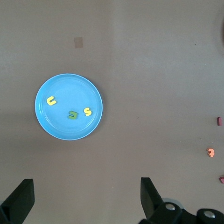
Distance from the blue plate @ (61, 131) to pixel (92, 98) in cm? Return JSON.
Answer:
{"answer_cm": 14.0}
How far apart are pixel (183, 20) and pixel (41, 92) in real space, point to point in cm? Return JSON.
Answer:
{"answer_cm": 46.1}
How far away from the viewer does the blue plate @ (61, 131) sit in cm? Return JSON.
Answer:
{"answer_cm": 54.8}
